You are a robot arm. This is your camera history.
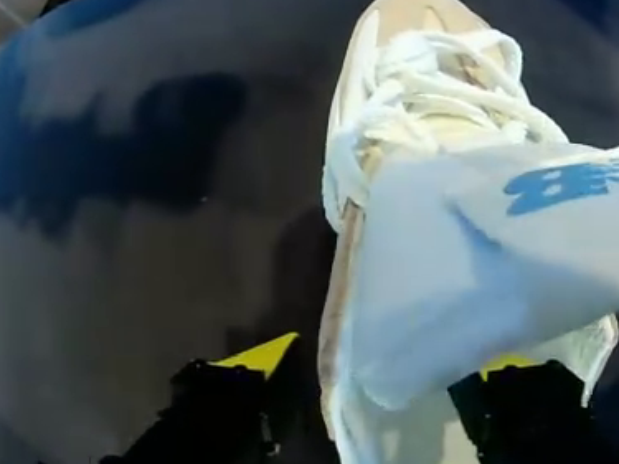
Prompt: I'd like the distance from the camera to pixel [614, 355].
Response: 15.0 cm.

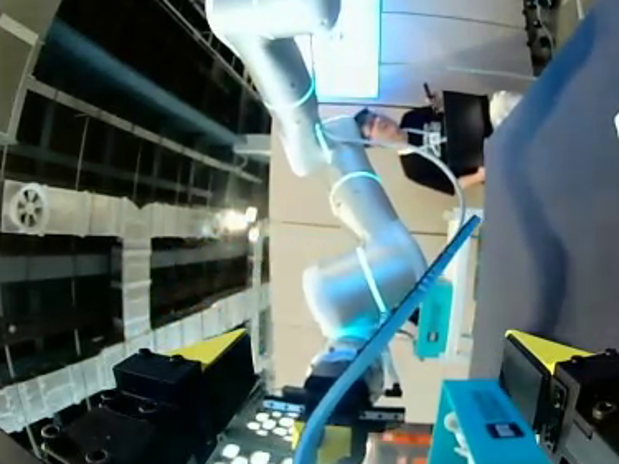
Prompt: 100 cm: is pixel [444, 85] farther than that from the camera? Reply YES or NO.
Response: YES.

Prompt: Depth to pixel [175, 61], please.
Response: 457.1 cm.

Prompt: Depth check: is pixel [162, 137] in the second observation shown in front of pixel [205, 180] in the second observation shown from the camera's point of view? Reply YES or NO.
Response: YES.

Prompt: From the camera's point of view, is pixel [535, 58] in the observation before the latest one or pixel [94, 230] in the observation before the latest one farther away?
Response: Pixel [94, 230] in the observation before the latest one.

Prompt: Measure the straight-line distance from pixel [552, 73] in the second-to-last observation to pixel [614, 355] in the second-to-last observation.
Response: 19.9 cm.

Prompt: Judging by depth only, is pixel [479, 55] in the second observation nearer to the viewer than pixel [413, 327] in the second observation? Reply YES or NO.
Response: NO.

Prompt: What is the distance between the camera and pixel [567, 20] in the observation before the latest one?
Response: 17.6 cm.

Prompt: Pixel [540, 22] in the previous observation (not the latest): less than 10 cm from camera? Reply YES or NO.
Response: NO.

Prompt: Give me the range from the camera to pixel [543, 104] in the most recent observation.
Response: 51.5 cm.

